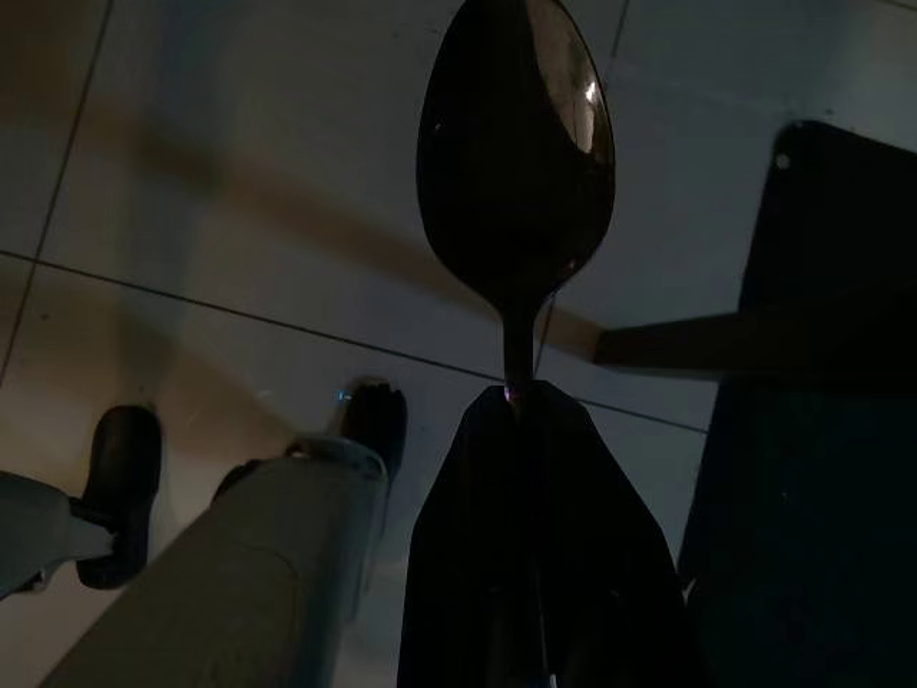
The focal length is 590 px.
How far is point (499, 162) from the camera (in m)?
0.109
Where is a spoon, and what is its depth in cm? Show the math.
Position in the image: (517, 144)
Edge pixels: (419, 197), (613, 197)
Apparent size = 613 - 419 = 194 px
True size ≈ 3.8 cm
Depth = focal length · true size / apparent size = 590 · 3.8 / 194 = 11.6 cm
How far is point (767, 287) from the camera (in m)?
0.676
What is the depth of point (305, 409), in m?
0.649
